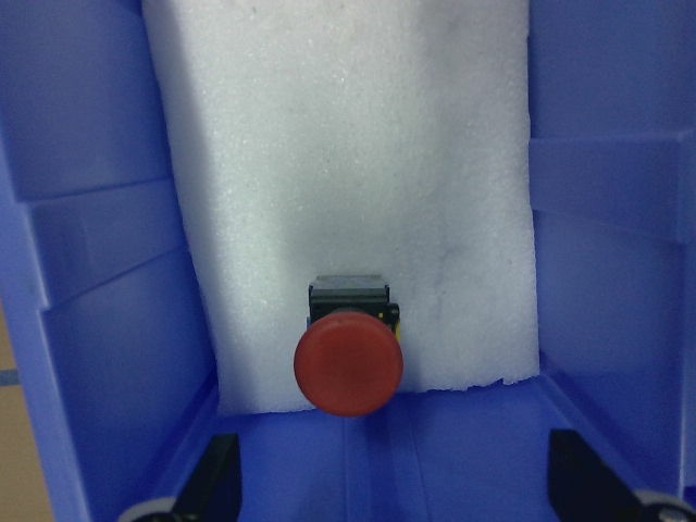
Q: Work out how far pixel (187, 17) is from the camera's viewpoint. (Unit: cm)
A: Around 22.4 centimeters
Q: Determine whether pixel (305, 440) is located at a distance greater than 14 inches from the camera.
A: No
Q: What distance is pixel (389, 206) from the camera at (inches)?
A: Around 9.5 inches
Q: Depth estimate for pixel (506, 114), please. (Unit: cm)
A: Around 23.2 centimeters
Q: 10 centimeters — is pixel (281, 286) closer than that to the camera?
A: No
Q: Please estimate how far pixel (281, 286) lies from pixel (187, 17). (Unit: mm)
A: Around 128 millimeters
